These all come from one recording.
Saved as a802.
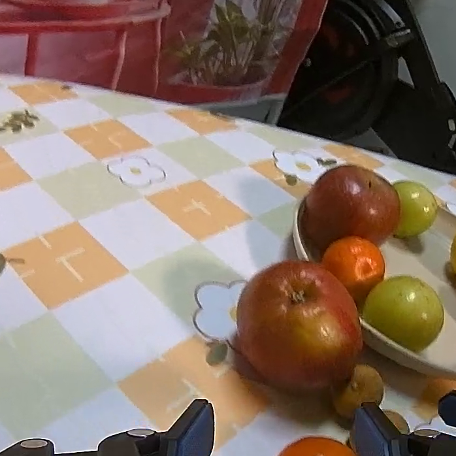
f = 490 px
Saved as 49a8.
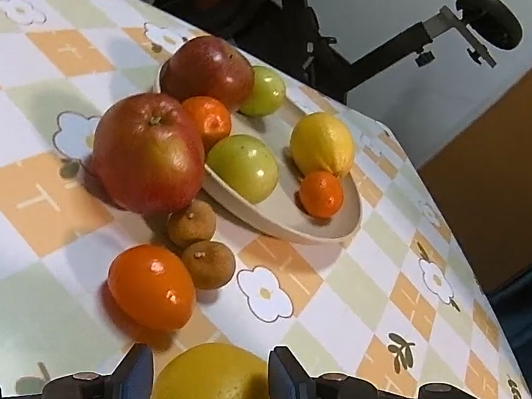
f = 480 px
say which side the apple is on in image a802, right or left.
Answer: right
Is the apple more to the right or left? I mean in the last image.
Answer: left
